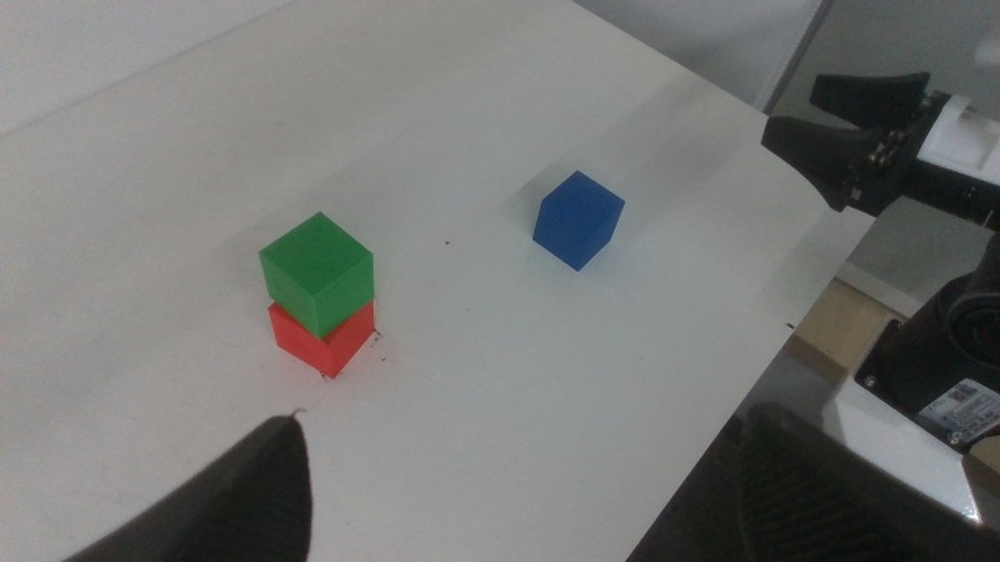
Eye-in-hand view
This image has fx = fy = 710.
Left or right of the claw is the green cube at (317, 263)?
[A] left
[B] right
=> [A]
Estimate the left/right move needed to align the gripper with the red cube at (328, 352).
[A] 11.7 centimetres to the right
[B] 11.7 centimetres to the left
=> [B]
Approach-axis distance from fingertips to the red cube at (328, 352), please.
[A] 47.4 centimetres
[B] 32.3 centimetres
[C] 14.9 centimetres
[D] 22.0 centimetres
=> [B]
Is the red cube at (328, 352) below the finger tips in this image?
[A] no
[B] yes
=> [A]
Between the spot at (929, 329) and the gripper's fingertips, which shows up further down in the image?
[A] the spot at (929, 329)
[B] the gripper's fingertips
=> [B]
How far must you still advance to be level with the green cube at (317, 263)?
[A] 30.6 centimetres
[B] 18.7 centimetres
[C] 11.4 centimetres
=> [A]
